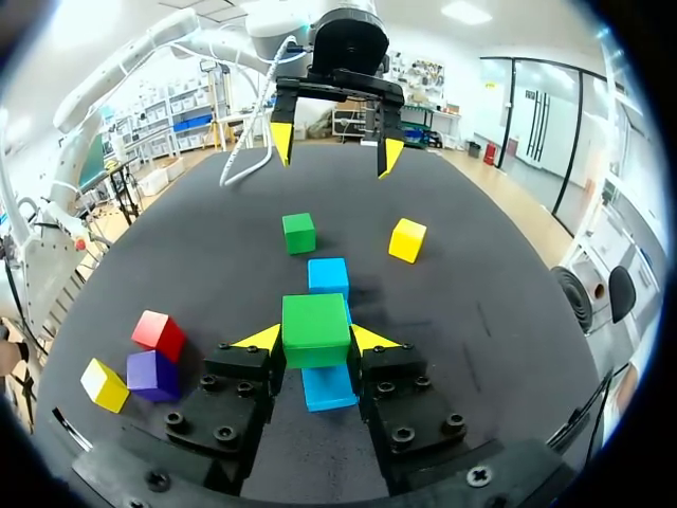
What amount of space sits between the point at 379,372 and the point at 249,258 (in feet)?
0.63

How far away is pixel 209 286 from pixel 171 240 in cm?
11.9

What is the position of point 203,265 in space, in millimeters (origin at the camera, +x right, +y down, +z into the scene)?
(-131, 21, 220)

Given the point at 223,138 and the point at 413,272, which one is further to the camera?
the point at 223,138

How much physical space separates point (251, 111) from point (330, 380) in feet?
8.23

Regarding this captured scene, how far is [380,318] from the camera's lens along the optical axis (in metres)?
0.17

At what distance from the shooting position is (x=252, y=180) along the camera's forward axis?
1.272 feet

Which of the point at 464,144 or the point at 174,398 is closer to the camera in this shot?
the point at 174,398

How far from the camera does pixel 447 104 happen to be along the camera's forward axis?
340.0 centimetres

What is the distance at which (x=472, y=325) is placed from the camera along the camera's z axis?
0.520 ft

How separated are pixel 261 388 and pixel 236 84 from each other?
15.186ft

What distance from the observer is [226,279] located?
0.20 metres

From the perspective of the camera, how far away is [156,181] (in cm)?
220.5

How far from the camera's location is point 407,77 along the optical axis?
318.8cm

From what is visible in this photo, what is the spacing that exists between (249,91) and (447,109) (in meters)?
3.96

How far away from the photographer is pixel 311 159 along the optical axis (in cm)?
46.6

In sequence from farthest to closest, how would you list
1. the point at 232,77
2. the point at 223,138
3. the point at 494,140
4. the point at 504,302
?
1. the point at 494,140
2. the point at 232,77
3. the point at 223,138
4. the point at 504,302

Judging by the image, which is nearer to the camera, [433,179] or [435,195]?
[435,195]

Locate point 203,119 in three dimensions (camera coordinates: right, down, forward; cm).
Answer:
(-230.6, -244.3, 335.1)

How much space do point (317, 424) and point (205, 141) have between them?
4.79 metres

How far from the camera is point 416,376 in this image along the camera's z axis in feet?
0.21

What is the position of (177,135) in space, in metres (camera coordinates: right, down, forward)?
(-3.046, -2.290, 3.513)

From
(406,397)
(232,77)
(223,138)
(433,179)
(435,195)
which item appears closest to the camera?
(406,397)
